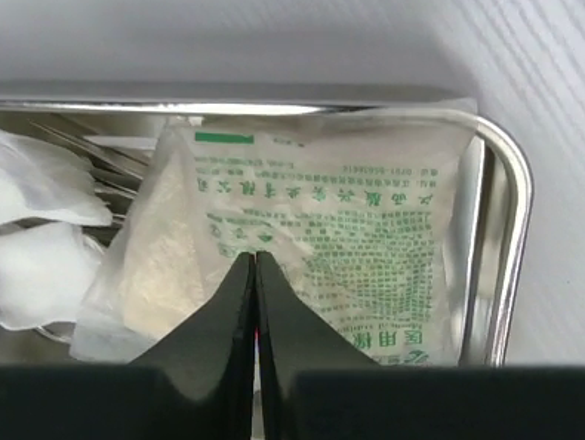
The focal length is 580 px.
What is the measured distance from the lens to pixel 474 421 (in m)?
0.032

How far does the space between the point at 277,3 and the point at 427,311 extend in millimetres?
120

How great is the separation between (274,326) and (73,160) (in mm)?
150

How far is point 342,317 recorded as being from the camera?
202 millimetres

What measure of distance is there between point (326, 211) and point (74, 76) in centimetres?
12.0

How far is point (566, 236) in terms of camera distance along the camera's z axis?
22.1 centimetres

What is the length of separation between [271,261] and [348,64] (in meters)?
0.098

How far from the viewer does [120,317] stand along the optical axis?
0.211 m

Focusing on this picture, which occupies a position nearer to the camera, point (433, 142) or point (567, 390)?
point (567, 390)

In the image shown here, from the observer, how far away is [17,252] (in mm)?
256

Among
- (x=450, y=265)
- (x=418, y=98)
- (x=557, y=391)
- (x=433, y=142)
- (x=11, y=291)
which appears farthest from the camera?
(x=11, y=291)

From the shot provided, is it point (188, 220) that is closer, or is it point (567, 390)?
point (567, 390)

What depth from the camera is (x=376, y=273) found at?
7.81 inches

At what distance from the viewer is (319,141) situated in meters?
0.185

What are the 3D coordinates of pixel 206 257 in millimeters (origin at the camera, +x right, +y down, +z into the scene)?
(-30, 13, 198)

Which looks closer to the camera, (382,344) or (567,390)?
(567,390)

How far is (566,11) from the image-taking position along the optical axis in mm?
183

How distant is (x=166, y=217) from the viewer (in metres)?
0.196

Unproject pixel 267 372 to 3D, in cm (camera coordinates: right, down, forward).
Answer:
(-0.3, 2.0, 7.5)

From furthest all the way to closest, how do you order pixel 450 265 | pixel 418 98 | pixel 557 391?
pixel 450 265
pixel 418 98
pixel 557 391

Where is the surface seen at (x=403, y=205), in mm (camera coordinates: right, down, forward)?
(36, -5, 191)

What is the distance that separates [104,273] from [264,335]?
0.451 feet

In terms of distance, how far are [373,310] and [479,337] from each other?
0.210ft
